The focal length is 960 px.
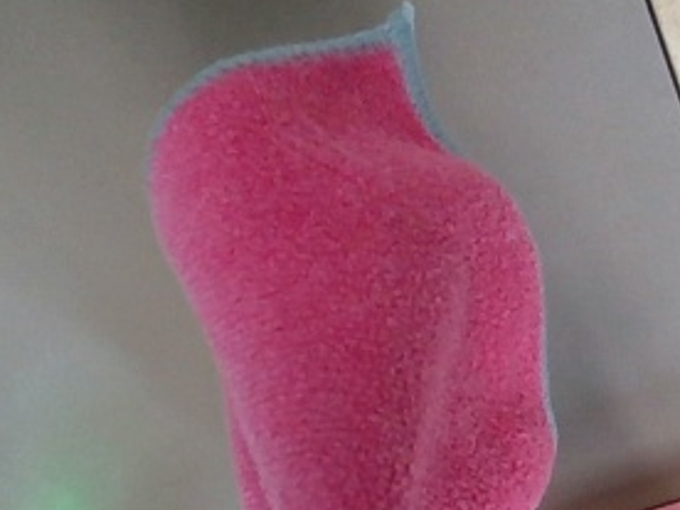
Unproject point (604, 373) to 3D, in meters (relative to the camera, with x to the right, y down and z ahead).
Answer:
(0.197, 0.088, 0.693)

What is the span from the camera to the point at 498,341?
7.28 inches

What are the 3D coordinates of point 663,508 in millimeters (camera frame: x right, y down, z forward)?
(297, 232, 838)

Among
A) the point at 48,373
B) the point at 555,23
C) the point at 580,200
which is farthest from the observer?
the point at 48,373

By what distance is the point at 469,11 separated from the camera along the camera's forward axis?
0.480m

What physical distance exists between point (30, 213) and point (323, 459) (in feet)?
1.498

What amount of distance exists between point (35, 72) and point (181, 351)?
228mm

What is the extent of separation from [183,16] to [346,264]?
0.338 meters

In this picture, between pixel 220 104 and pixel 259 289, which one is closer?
pixel 259 289

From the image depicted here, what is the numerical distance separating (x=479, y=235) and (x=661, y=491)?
71.4 cm

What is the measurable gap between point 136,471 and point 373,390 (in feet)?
2.128

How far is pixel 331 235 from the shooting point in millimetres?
177

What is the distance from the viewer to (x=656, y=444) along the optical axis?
0.764 meters

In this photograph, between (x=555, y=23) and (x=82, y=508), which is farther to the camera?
(x=82, y=508)

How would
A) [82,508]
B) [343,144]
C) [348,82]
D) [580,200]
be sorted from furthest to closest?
[82,508], [580,200], [348,82], [343,144]

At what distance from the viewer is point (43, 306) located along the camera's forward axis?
0.628 m

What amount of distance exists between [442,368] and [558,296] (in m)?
0.479

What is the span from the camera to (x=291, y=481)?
0.152 m

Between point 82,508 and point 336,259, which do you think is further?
point 82,508

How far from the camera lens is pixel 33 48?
0.494m

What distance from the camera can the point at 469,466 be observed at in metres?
0.173

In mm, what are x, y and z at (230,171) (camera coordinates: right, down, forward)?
(-21, -16, 188)

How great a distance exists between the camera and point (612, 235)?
0.592 meters
